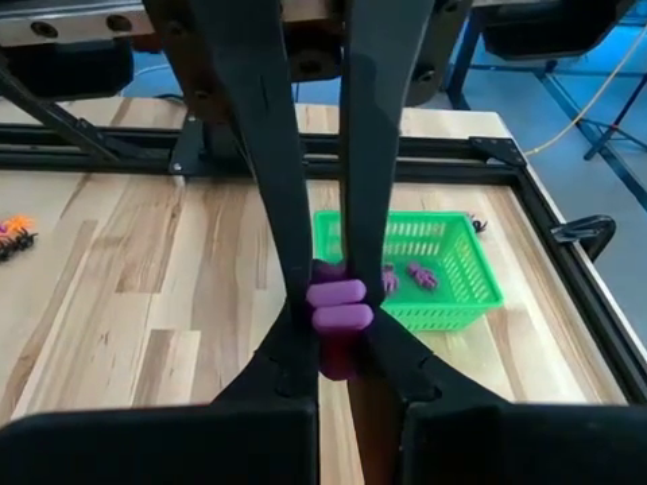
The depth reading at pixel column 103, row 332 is 37 centimetres.
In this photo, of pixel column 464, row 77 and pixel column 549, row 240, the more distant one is pixel column 464, row 77.
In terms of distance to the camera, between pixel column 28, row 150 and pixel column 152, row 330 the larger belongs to pixel column 28, row 150.
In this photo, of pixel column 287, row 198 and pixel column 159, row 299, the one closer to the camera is pixel column 287, row 198.
